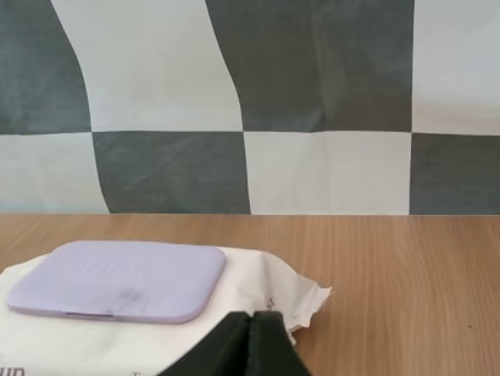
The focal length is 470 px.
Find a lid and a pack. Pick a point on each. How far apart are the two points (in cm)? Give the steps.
Lid: at (117, 281), depth ≈ 25.6 cm
Pack: at (100, 347), depth ≈ 22.8 cm
Difference across the image ≈ 2.7 cm
Depth difference = 25.6 − 22.8 = 2.8 cm
Straight-line distance = √(difference across the image² + depth difference²) = √(2.7² + 2.8²) = 3.9 cm
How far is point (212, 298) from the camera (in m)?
0.248
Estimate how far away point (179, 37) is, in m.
0.391
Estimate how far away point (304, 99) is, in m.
0.412
